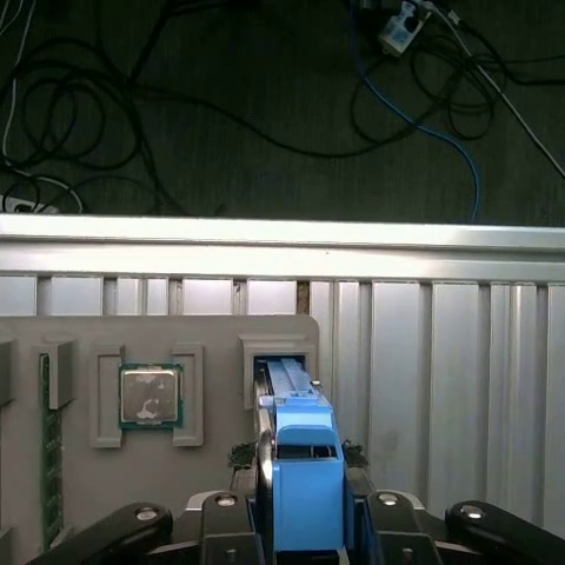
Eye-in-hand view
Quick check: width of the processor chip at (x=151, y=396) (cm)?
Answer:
3.5cm
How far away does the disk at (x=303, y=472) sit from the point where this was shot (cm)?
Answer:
The disk at (x=303, y=472) sits about 13.2cm away.
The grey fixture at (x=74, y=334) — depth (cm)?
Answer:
It's roughly 27.4cm from the lens.
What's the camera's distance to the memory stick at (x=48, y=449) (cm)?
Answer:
Roughly 25.6cm.
